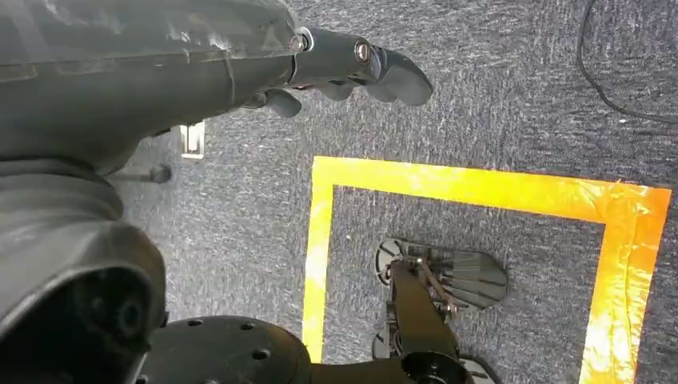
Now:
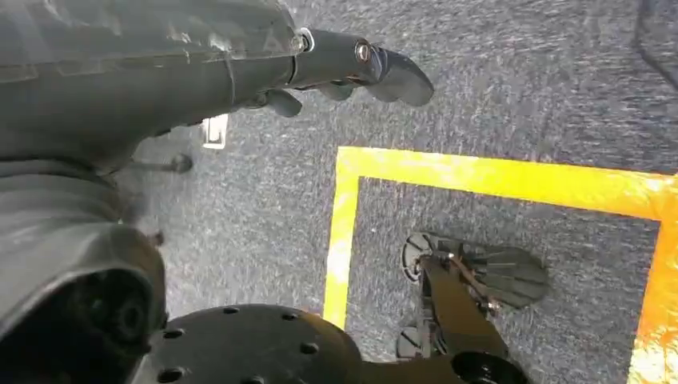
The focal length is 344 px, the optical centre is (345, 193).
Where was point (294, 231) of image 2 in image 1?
[273, 239]
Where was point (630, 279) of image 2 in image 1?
[581, 278]
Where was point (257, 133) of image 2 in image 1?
[234, 143]
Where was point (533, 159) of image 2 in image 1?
[494, 168]
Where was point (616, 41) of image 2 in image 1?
[563, 59]
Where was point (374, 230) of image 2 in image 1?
[349, 237]
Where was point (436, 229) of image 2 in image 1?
[407, 235]
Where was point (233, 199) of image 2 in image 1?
[212, 209]
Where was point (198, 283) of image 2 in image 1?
[180, 293]
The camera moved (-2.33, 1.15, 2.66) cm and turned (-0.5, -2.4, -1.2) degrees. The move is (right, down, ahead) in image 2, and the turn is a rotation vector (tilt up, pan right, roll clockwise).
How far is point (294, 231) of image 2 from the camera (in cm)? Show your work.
Match in image 1: (273, 239)
Lens distortion: small
Without the rotation = (273, 239) rotated by (0.5, 2.4, 1.2) degrees = (287, 234)
Disparity in x = 287 - 294 = -7 px, too small to triangulate
Depth by eye ~ 85.8 cm
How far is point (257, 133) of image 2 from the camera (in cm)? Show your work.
Match in image 1: (234, 143)
Lens distortion: small
Without the rotation = (234, 143) rotated by (0.5, 2.4, 1.2) degrees = (251, 138)
Disparity in x = 251 - 257 = -6 px, too small to triangulate
Depth by eye ~ 92.6 cm
